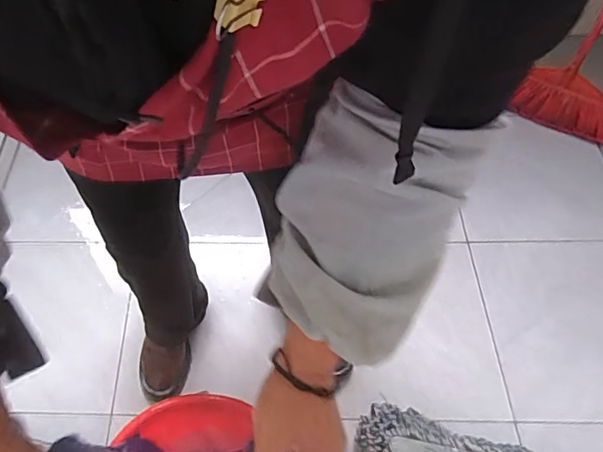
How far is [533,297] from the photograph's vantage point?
117.3cm

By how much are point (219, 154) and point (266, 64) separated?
0.34 meters

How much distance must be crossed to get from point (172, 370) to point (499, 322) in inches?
27.89

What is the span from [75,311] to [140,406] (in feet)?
0.85

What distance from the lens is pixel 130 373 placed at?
0.98 m

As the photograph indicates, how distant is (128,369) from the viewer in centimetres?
98.4

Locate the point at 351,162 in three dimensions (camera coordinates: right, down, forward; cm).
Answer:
(3.1, -4.1, 31.5)

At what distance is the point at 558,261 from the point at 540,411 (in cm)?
36.4

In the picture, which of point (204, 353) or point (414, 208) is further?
point (204, 353)

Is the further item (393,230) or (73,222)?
(73,222)

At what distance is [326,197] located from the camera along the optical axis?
33.0 cm

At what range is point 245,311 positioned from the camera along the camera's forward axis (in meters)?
1.07

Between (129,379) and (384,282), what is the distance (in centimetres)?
80.9

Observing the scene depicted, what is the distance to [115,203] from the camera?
2.176 feet

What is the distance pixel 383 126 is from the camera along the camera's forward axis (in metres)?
0.31

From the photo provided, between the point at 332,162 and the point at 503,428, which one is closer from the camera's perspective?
the point at 332,162

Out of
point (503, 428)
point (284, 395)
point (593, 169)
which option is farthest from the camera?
point (593, 169)

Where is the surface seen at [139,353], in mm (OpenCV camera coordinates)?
(-349, 275, 1009)

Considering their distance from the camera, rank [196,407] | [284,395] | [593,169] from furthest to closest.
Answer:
[593,169]
[196,407]
[284,395]

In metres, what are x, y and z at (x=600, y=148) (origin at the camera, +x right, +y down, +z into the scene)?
(0.768, -0.204, 1.358)

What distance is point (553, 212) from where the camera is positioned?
128.6 centimetres

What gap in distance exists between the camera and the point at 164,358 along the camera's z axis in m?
0.96

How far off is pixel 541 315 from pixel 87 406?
0.99 meters
